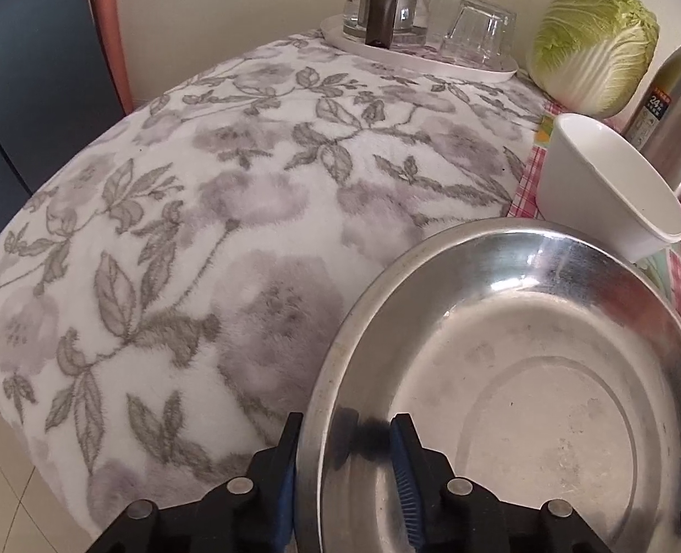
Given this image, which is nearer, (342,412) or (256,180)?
(342,412)

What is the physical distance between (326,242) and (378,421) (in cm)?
9.1

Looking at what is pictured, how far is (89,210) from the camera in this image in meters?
0.182

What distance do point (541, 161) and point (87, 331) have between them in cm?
33.8

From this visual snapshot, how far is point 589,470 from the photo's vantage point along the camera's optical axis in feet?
0.354

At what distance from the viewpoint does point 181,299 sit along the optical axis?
0.147 meters

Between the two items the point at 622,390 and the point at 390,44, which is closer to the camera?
the point at 622,390

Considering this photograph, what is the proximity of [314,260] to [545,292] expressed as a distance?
120 millimetres

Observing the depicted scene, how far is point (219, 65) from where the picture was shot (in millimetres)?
313

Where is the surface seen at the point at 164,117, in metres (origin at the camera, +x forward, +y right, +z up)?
(0.246, -0.153, 0.148)

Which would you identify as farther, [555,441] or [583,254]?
[583,254]

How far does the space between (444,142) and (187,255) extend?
19.1 centimetres

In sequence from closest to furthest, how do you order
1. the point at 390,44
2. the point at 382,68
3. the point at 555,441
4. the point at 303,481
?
the point at 303,481, the point at 555,441, the point at 382,68, the point at 390,44

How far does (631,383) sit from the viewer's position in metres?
0.131

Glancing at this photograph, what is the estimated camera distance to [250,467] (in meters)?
0.079

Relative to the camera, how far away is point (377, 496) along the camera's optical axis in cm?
10.3

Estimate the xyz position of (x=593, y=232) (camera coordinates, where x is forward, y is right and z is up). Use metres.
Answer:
(0.155, 0.145, 0.033)

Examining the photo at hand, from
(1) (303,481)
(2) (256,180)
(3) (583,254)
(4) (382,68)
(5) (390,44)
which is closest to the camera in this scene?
(1) (303,481)

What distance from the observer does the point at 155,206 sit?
182 mm

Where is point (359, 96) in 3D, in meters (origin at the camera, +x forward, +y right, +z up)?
(0.265, 0.016, 0.159)

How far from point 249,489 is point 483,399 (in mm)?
104

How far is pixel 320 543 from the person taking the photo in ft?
0.230

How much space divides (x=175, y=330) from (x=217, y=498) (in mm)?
93
